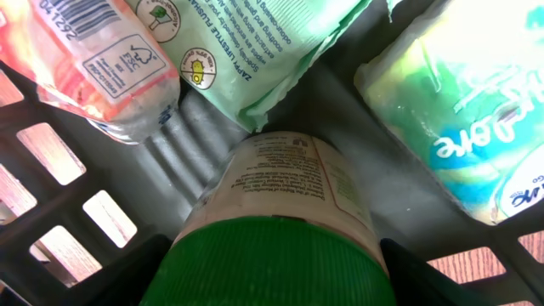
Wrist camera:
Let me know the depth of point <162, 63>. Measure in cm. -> Maybe 8.0 centimeters.
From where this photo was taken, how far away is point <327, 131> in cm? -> Roughly 11.9 centimeters.
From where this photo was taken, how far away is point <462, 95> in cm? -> It's roughly 8.1 centimeters from the lens.
